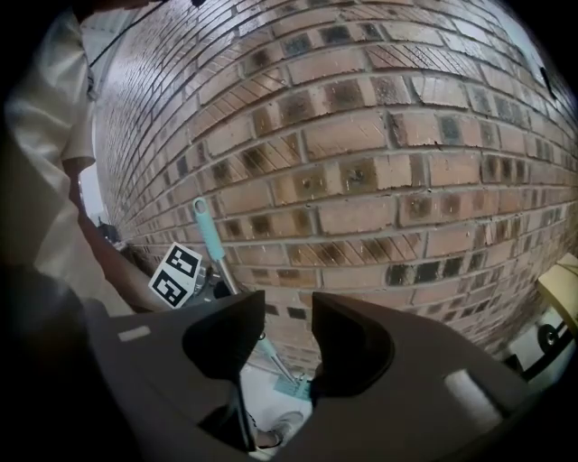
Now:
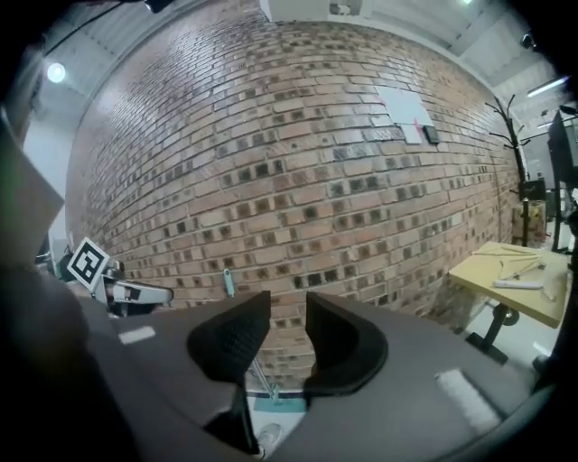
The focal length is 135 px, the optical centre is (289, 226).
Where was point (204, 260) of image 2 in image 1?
[219, 219]
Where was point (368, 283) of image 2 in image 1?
[483, 283]
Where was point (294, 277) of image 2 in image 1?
[395, 266]
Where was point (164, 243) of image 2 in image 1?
[166, 195]
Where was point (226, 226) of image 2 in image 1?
[256, 149]
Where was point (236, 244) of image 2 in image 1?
[278, 189]
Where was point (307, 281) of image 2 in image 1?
[414, 274]
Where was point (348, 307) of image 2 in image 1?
on the gripper
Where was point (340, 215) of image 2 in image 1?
[490, 153]
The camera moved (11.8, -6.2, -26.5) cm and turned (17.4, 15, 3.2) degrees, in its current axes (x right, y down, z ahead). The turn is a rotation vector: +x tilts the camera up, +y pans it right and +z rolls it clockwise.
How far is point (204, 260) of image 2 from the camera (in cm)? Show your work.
In image 1: (219, 219)
Lens distortion: too large to triangulate
Depth by eye ≈ 49.5 cm
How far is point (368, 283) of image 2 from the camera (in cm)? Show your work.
In image 1: (483, 283)
Lens distortion: too large to triangulate
Depth by eye ≈ 46.4 cm
